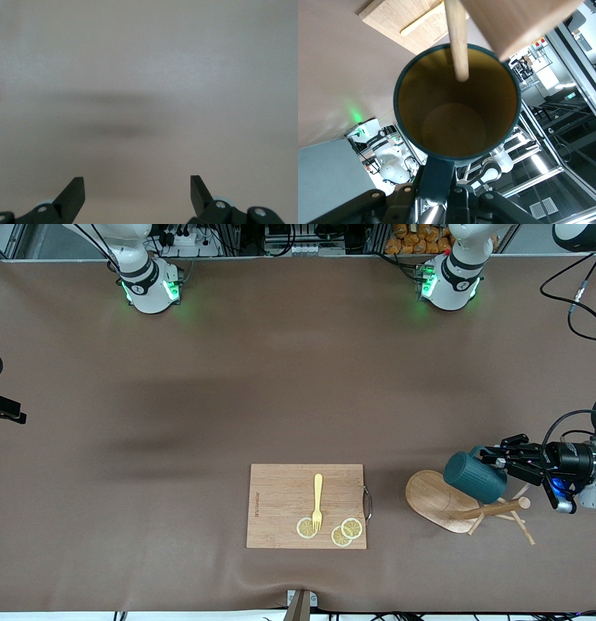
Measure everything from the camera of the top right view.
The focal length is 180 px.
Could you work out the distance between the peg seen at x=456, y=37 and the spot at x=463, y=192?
Around 93 millimeters.
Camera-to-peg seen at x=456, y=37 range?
92 millimeters, roughly.
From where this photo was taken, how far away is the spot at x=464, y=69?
It's about 121 millimeters away.
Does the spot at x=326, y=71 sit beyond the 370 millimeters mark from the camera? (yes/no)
Yes
